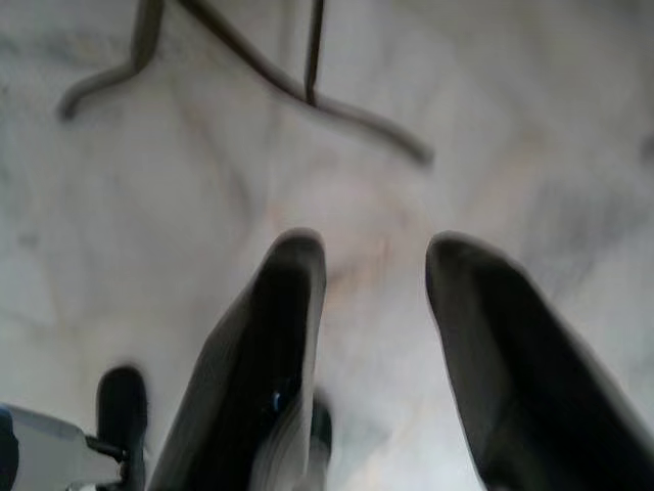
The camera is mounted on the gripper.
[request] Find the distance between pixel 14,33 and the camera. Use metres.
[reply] 0.858 m
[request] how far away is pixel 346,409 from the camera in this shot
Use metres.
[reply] 0.631 m
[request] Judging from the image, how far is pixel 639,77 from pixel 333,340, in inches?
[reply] 31.3 in
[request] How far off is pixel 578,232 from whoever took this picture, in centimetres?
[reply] 68.3 cm
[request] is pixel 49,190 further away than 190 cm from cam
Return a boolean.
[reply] false
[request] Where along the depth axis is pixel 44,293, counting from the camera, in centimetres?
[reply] 70.4 cm
